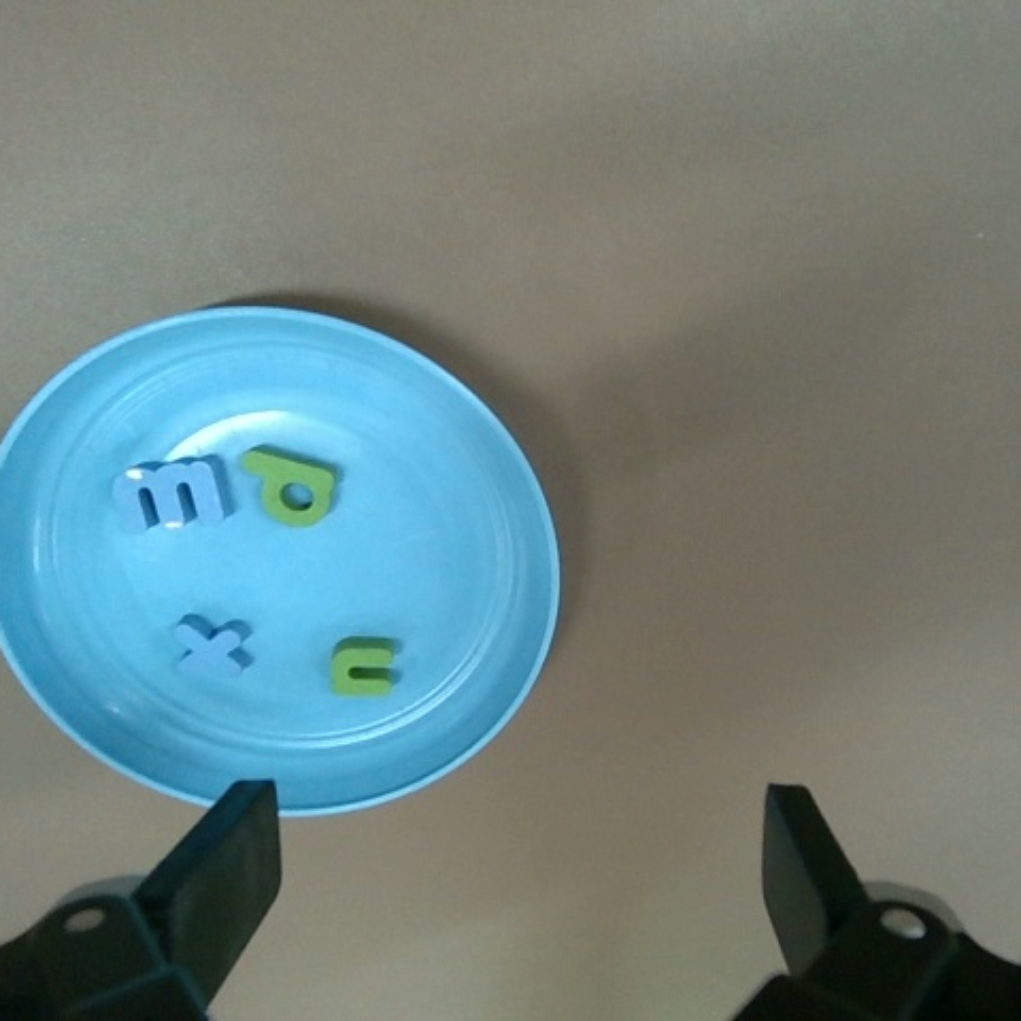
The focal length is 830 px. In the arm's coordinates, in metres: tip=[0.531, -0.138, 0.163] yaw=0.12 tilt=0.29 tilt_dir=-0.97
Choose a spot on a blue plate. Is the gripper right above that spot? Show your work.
Blue plate: pixel (264, 541)
Spot straight below the gripper: (487, 542)
Error right in the picture ≈ -0.082 m
Error up in the picture ≈ 0.005 m
Picture right, in the arm's axes = (cos(yaw), sin(yaw)) = (cos(0.12), sin(0.12)) = (0.993, 0.120)
Picture up, in the arm's axes = (-sin(yaw), cos(yaw)) = (-0.120, 0.993)
Move = error right × picture right + error up × picture up = -0.082 × (0.993, 0.120) + 0.005 × (-0.120, 0.993) = (-0.082, -0.005) m
Goal = tip + move = (0.531, -0.138) + (-0.082, -0.005) = (0.449, -0.143) m
Length of the move = √((-0.082)² + (-0.005)²) = 0.082 m
Lined up (within 0.02 m)? 0.082 ≥ 0.02, so no
